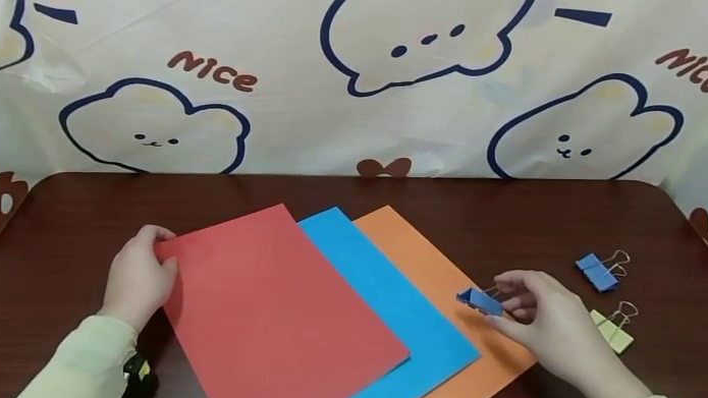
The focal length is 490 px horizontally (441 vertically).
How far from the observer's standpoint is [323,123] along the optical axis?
2.270 feet

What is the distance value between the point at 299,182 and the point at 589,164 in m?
0.450

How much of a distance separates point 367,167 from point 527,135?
0.802ft

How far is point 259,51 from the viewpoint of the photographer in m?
0.549

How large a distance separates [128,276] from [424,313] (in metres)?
0.342

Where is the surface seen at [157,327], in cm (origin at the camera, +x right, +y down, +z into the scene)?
(-22.7, 16.4, 56.8)

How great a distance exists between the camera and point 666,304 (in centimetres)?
64.2

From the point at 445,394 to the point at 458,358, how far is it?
0.045m

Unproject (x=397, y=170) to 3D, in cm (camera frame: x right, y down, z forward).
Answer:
(7.0, -5.2, 78.4)

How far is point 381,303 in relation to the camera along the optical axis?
23.84 inches

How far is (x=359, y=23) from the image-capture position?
538mm

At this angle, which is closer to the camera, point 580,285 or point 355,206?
point 580,285

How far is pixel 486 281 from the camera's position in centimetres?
62.7

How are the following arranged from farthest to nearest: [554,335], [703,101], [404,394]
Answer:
[703,101] → [404,394] → [554,335]

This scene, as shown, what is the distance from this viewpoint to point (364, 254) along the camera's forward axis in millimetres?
656

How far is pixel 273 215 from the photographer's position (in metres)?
0.682

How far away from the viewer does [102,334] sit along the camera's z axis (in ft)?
1.490

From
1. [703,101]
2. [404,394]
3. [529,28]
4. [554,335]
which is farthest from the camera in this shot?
[703,101]

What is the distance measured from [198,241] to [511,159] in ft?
1.554

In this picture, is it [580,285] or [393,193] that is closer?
[580,285]

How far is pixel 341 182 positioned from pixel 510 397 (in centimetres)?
39.8

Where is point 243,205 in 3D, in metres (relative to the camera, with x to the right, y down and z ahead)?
(-0.166, 0.011, 0.730)

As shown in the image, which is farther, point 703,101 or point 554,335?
point 703,101
